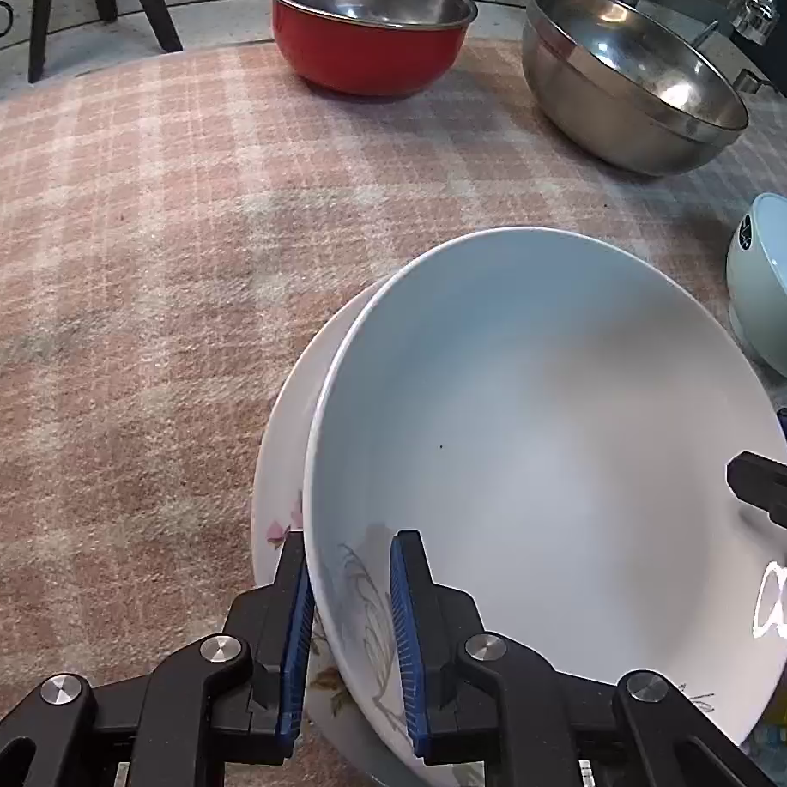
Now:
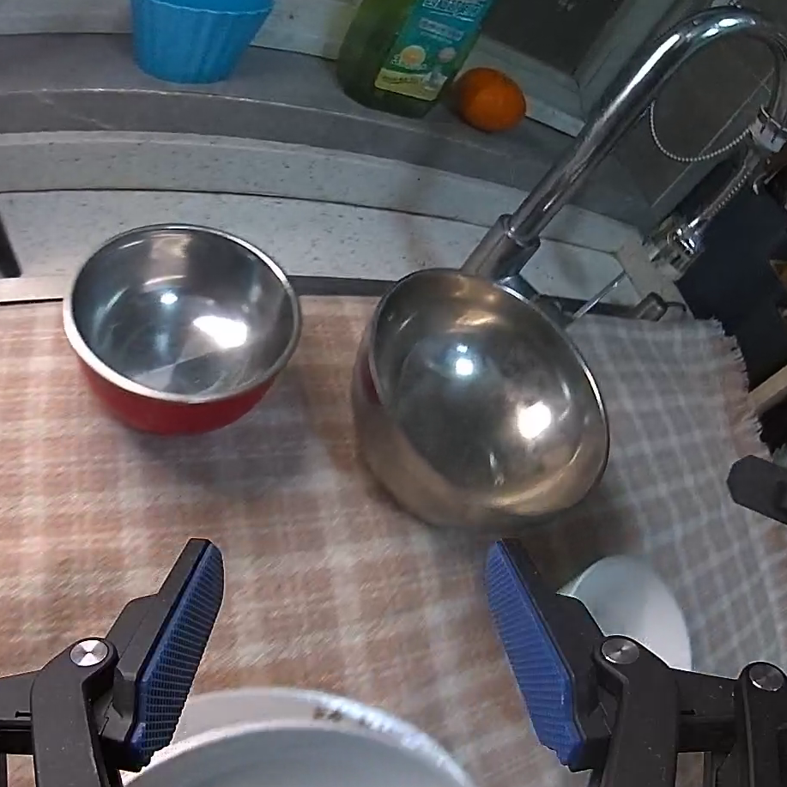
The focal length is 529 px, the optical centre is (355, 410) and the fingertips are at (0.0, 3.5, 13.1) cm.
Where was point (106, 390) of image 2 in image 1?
[317, 44]
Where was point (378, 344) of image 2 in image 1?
[548, 13]
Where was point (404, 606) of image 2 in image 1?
[613, 232]
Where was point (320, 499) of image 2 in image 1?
[517, 147]
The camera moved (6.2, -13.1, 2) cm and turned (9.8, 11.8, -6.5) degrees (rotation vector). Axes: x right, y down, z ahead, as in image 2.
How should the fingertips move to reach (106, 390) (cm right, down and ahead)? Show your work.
Same point in image 1: (317, 44)
Lens distortion: too large to triangulate
Depth by eye ~ 20.0 cm
Right of the camera ~ -10.2 cm
Down from the camera ~ -0.8 cm
From the fingertips = (right, down, depth) - fingertips = (-10.2, -0.8, 20.0) - (0.0, 3.5, 13.1) = (-10.2, -4.3, 6.9) cm
Between the fingers? no
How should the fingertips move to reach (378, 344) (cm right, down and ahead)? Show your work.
Same point in image 1: (548, 13)
Lens distortion: too large to triangulate
Depth by eye ~ 24.5 cm
Right of the camera = (x - centre x) * depth / focal length = (378 - 355) * 24.5 / 529 = 1.1 cm
Down from the camera = (y - centre y) * depth / focal length = (344 - 410) * 24.5 / 529 = -3.1 cm
From the fingertips = (right, down, depth) - fingertips = (1.1, -3.1, 24.5) - (0.0, 3.5, 13.1) = (1.1, -6.6, 11.4) cm
Between the fingers? no
